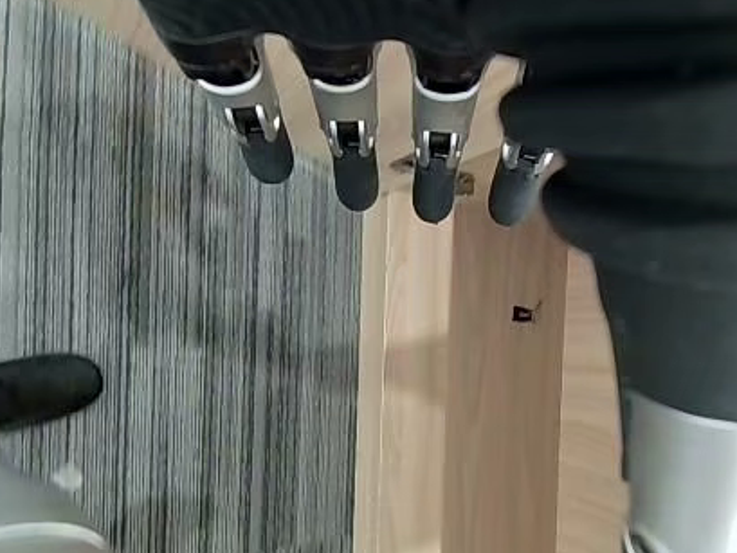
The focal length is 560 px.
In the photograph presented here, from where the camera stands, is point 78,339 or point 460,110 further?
point 78,339

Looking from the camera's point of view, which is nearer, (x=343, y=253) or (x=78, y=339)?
(x=78, y=339)

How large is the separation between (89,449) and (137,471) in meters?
0.055

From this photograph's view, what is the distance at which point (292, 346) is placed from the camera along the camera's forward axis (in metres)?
0.707

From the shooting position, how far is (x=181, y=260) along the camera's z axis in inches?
25.42

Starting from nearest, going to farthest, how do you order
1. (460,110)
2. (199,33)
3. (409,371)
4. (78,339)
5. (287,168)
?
(199,33), (460,110), (287,168), (78,339), (409,371)

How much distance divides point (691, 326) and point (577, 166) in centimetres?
2.2

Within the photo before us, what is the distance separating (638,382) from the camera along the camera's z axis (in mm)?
69

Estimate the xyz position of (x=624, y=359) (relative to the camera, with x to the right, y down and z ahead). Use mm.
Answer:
(33, 11, 69)

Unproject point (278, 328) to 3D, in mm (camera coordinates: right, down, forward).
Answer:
(-110, 66, 699)

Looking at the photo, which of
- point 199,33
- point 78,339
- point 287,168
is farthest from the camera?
point 78,339

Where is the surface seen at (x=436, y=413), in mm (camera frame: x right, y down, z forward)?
(94, 185, 738)

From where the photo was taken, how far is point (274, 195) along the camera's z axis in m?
0.706

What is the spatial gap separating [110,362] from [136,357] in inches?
0.98

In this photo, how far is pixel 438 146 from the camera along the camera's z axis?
167 millimetres

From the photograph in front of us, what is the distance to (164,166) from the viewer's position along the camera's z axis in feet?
2.112

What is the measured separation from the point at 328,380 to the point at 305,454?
0.100 m

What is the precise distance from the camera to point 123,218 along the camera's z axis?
2.028ft

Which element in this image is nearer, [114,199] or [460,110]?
[460,110]

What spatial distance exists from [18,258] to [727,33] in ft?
2.091

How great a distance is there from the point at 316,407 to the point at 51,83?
44.7 centimetres

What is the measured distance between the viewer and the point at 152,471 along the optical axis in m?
0.611

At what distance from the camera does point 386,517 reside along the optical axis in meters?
0.690
